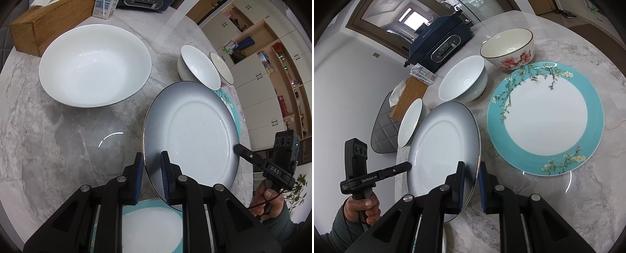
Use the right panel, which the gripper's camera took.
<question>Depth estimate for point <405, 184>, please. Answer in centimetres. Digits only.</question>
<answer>34.7</answer>
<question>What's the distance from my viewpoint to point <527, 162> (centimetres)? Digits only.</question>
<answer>13.7</answer>
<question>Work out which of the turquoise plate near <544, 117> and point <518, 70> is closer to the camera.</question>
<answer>turquoise plate near <544, 117></answer>
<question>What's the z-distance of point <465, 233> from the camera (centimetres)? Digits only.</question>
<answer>16.1</answer>
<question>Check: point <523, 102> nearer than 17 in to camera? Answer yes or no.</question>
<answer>Yes.</answer>
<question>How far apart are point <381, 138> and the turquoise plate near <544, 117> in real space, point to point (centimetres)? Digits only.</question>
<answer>89.6</answer>
